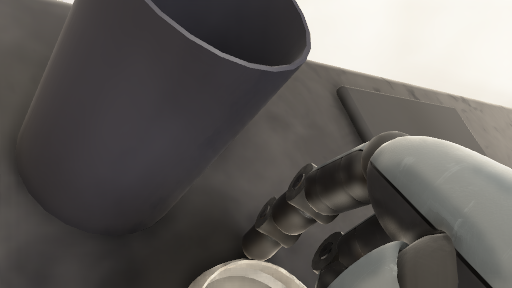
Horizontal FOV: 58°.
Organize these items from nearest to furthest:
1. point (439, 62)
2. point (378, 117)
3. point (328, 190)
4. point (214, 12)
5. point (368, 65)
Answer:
point (328, 190) < point (214, 12) < point (378, 117) < point (368, 65) < point (439, 62)

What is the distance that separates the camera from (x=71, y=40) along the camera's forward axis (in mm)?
138

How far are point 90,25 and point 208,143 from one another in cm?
4.9

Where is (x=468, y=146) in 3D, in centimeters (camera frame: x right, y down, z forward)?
(19.5, 0.2, 42.7)

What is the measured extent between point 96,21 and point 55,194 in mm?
72

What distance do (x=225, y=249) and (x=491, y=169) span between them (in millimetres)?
141

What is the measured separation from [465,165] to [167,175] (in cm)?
9.6

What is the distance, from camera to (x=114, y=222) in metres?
0.176

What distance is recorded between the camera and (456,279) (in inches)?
3.03

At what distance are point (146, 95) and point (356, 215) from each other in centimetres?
18.9

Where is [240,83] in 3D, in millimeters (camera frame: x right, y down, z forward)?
(-4, -17, 128)

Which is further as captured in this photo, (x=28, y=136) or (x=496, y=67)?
(x=496, y=67)

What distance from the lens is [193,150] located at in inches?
5.90

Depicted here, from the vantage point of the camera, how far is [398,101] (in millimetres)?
396

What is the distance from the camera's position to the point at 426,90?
0.479m

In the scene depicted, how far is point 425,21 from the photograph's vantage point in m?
0.670

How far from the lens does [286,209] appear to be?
0.180 meters

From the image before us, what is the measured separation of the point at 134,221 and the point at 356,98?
0.730 feet

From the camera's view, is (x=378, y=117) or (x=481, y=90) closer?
(x=378, y=117)

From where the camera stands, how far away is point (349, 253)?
162mm

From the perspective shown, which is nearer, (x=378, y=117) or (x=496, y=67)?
(x=378, y=117)

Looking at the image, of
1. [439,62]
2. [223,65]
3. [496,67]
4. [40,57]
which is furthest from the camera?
[496,67]

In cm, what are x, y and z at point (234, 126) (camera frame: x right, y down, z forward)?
(-0.7, -0.6, 14.9)
